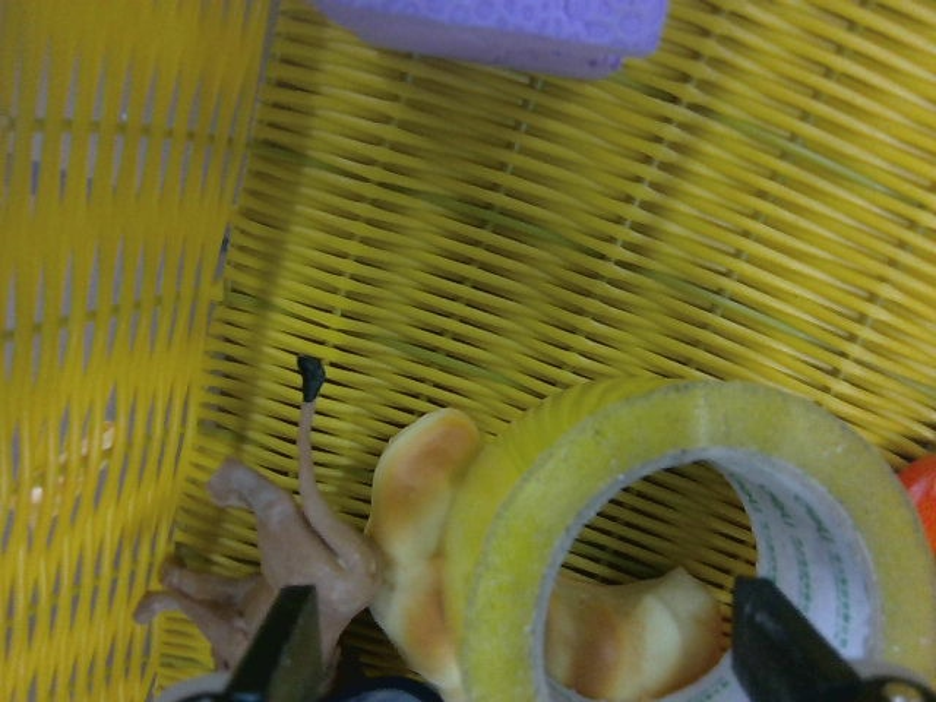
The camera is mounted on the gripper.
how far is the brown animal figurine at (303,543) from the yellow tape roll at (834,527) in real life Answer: About 0.130 m
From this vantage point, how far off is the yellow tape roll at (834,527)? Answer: About 0.163 m
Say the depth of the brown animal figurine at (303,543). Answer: About 0.172 m
